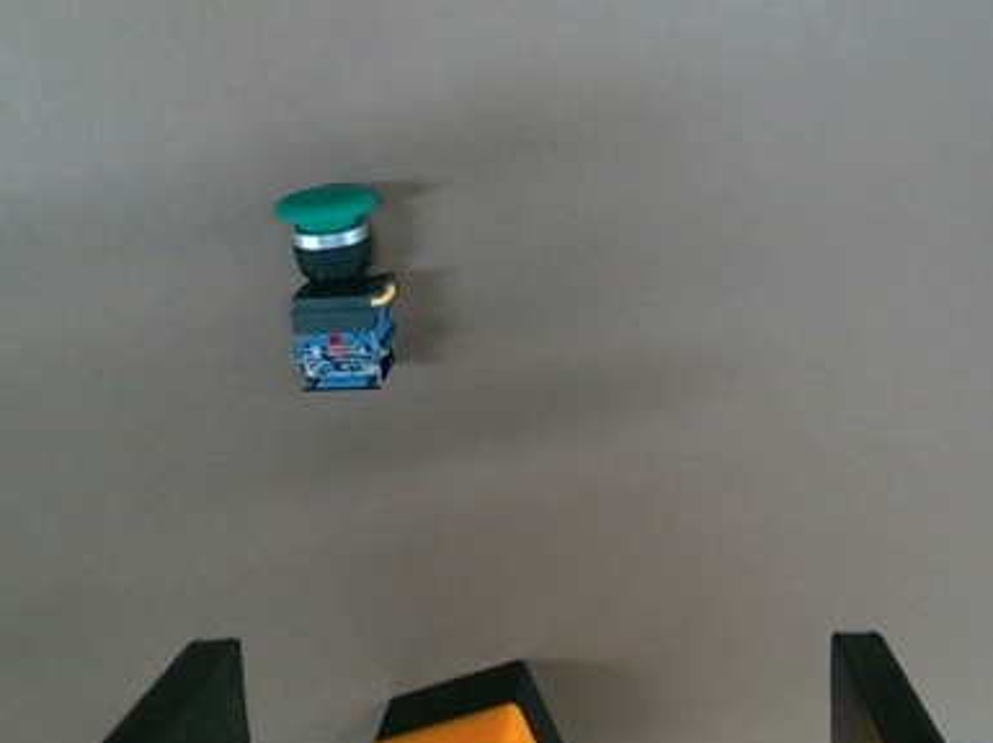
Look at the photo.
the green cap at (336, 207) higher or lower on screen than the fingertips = higher
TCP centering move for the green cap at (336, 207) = left by 8.9 cm, up by 6.6 cm
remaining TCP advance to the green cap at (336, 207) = 22.5 cm
